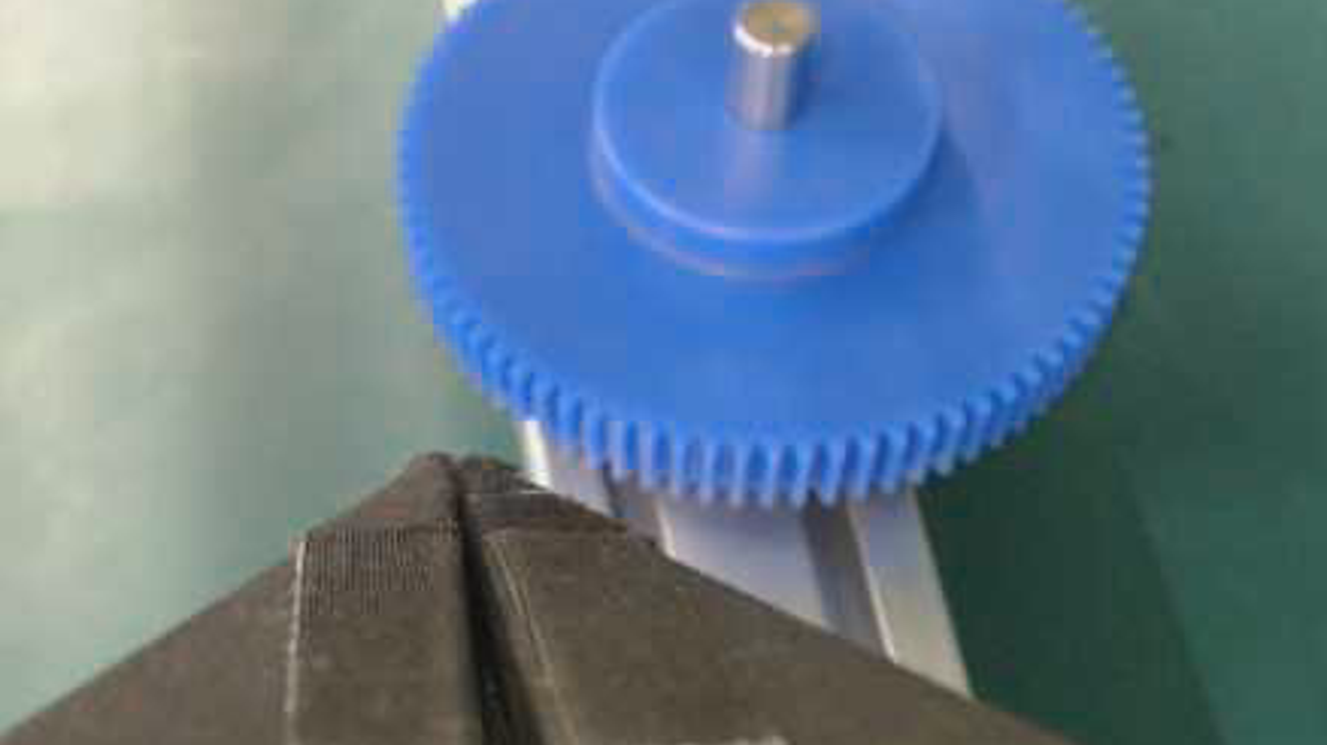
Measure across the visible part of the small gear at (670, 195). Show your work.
True span ~ 12.2 cm
Edges: (401, 195), (1146, 195)
Apparent span = 1146 - 401 = 745 px
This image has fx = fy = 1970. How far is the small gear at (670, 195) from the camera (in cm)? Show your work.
Distance from the camera = focal length * true span / apparent span = 1970 * 12.2 / 745 = 32.3 cm
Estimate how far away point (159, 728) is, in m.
0.100
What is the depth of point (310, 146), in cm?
41.6
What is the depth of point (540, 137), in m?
0.339
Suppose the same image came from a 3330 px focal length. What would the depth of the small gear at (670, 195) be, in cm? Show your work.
Distance from the camera = focal length * true span / apparent span = 3330 * 12.2 / 745 = 54.5 cm
